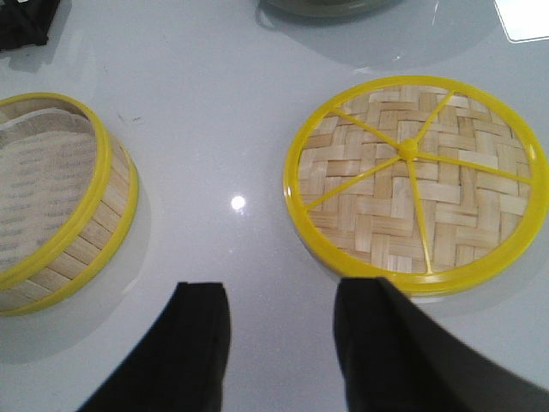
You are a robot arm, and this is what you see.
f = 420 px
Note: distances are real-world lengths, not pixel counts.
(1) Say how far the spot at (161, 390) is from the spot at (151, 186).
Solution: 38.8 centimetres
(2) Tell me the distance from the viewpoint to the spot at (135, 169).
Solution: 45.2 centimetres
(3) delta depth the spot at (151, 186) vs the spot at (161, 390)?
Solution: 37.1 centimetres
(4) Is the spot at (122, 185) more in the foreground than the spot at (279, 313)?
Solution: no
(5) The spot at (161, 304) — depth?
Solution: 37.6 centimetres
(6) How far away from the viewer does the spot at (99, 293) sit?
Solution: 39.2 centimetres
